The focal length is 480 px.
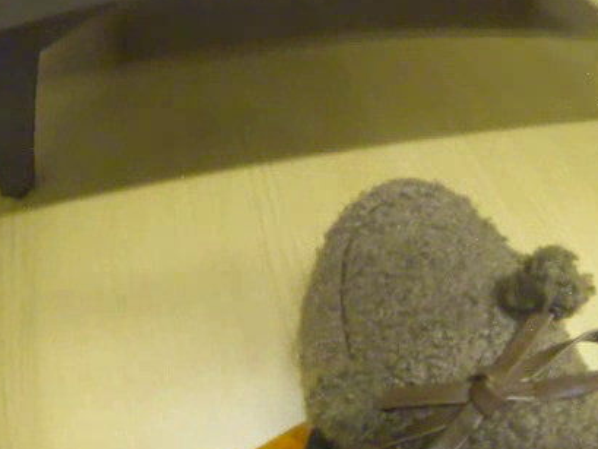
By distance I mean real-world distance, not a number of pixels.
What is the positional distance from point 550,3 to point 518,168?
10.38 inches

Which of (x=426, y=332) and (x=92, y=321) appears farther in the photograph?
(x=92, y=321)

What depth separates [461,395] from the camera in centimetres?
10.0

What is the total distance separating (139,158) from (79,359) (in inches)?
4.59

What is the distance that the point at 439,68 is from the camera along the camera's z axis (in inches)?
10.87

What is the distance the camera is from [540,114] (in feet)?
0.84

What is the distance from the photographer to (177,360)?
0.572 feet

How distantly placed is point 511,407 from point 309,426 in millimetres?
71

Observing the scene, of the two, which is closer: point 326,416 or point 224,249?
point 326,416

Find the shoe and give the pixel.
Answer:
(456, 375)

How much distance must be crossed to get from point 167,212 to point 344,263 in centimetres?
10.4

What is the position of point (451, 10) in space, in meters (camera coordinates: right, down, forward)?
(0.117, -0.195, 0.323)

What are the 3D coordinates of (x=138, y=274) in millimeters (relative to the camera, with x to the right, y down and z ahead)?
(-71, 25, 195)

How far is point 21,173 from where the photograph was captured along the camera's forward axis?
204 mm

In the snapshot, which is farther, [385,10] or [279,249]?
[385,10]

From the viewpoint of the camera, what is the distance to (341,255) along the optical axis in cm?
14.7

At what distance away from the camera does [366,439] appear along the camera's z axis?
107 millimetres

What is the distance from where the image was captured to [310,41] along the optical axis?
290 mm
